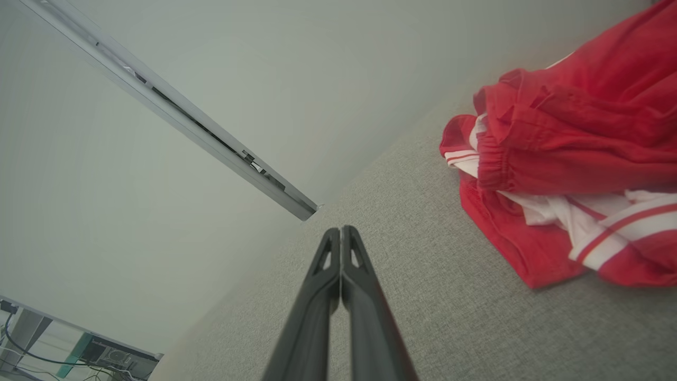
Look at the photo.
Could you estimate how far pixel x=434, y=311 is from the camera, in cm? 18.1 cm.
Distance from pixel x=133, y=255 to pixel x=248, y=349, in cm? 63.4 cm.
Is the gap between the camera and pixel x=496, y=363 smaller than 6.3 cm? No.
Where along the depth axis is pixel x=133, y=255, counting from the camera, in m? 0.744 m.
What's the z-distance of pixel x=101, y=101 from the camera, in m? 0.537 m.
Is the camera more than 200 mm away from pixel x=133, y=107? Yes.
